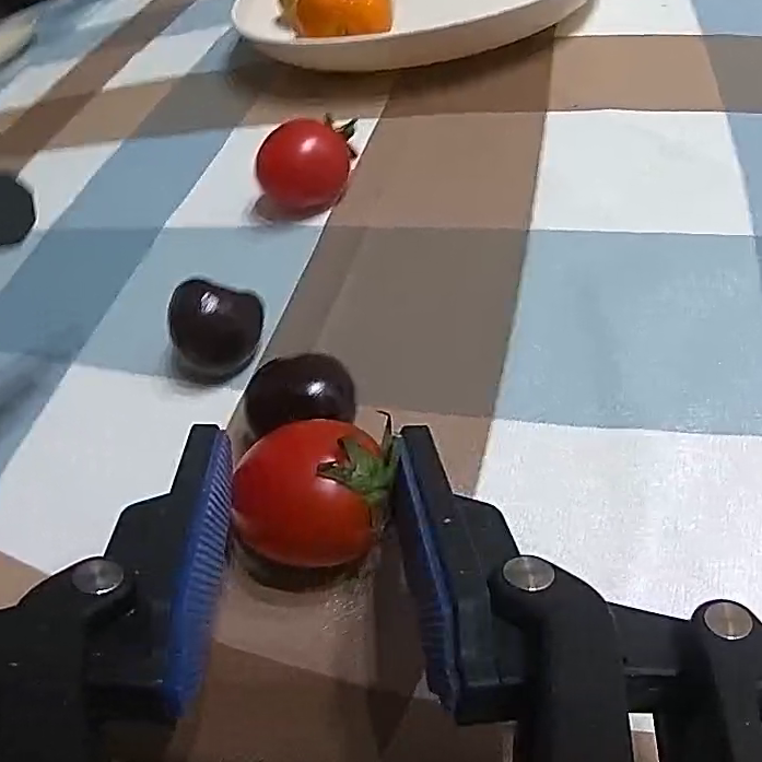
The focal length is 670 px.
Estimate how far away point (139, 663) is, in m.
0.06
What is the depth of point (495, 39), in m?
0.25
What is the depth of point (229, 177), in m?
0.26
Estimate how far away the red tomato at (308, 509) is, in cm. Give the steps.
Actual size ≈ 2.8 cm
Edge pixels: (302, 567), (318, 419)
Size in the image = √((318 - 302)² + (567 - 419)²) = 149 px
Distance from the camera = focal length × actual size / size in the image = 670 × 2.8 / 149 = 12.6 cm
